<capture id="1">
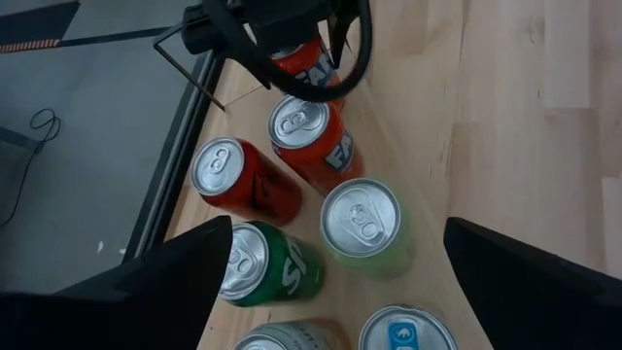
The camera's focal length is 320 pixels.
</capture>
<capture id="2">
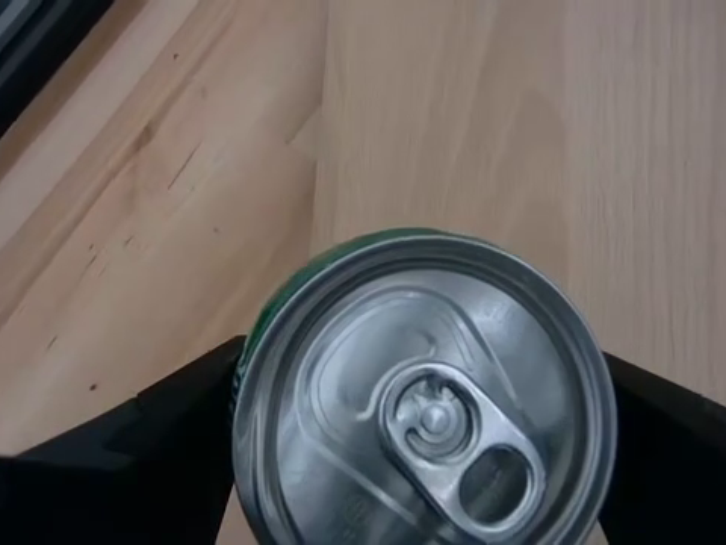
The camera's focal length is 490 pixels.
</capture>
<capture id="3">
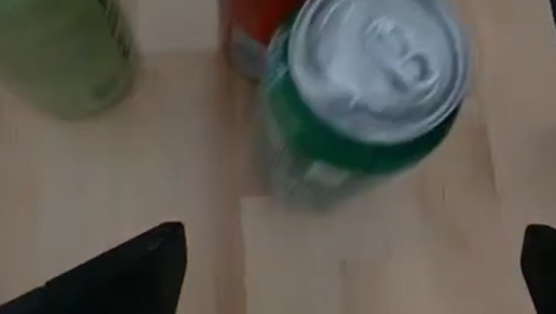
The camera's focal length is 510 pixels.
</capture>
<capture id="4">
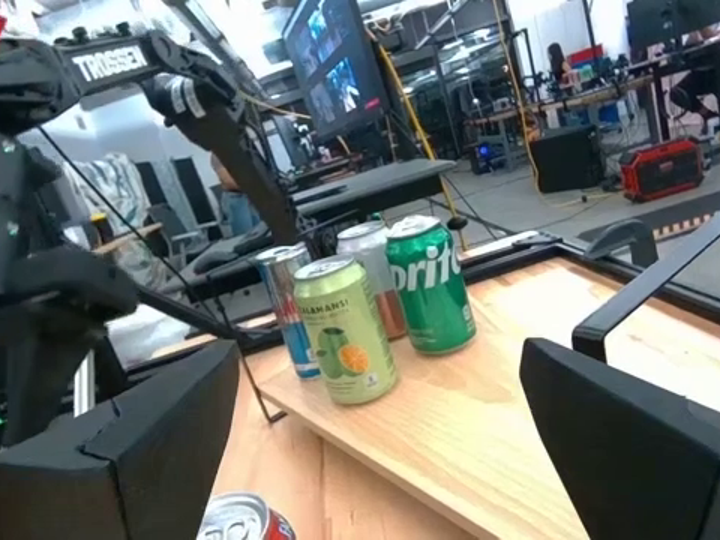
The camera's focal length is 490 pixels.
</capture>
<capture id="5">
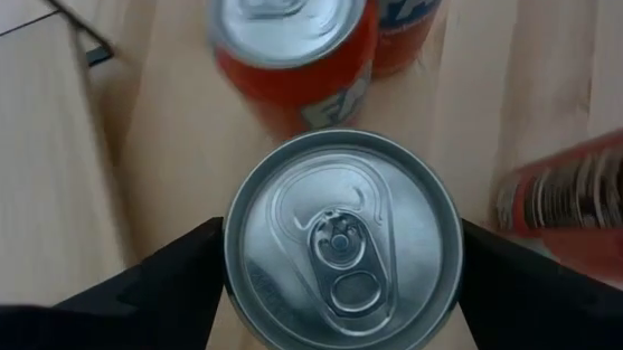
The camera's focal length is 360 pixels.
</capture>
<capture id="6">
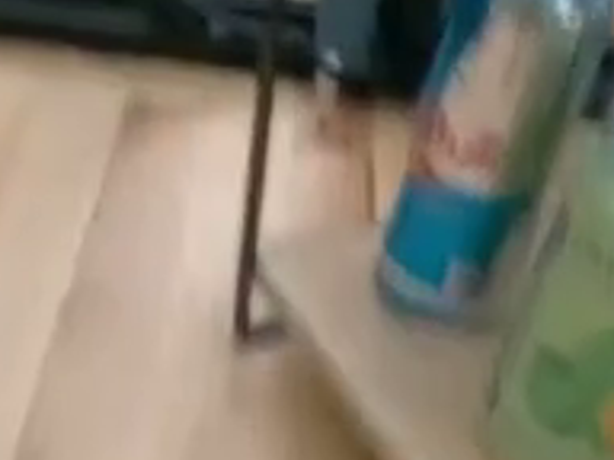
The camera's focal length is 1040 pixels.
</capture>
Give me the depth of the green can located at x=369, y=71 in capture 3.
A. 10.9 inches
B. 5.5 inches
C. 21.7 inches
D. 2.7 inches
B

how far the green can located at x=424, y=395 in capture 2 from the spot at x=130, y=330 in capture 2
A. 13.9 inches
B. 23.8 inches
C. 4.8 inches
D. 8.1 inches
D

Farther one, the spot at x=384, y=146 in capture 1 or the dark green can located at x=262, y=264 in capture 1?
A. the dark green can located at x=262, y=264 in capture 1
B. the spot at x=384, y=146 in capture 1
B

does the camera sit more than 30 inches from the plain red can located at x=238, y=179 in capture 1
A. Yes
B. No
B

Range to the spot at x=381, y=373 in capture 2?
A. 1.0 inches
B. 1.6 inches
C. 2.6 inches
C

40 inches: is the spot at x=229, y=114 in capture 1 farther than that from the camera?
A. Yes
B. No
B

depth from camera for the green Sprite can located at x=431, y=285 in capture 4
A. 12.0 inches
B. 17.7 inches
B

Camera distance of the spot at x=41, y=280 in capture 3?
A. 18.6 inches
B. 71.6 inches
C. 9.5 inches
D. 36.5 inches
C

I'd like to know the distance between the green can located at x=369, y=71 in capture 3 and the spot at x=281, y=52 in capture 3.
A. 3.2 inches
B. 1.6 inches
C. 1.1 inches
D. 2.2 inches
C

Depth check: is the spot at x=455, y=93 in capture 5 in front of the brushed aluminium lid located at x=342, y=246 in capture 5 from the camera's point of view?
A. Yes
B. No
B

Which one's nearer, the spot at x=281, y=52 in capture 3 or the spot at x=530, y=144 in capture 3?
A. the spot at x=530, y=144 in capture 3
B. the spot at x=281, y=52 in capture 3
B

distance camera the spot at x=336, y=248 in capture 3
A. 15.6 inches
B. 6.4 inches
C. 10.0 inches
C

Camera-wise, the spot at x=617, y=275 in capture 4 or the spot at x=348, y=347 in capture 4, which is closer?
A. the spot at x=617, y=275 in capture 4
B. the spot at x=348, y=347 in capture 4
B

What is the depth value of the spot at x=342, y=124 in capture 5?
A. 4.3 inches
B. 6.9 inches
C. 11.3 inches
B

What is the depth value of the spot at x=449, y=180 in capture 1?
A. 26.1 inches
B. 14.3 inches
B

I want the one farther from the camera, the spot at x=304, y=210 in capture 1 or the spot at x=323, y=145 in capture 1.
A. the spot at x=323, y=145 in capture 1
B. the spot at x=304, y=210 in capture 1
B

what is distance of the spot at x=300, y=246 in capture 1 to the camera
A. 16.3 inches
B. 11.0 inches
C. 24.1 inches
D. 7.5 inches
B

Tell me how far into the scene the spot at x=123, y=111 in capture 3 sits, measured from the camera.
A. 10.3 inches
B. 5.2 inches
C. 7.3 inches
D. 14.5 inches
A

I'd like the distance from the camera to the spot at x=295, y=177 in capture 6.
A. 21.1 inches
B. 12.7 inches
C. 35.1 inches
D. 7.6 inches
A

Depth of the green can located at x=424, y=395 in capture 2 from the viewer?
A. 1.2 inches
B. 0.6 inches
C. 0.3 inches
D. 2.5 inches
D

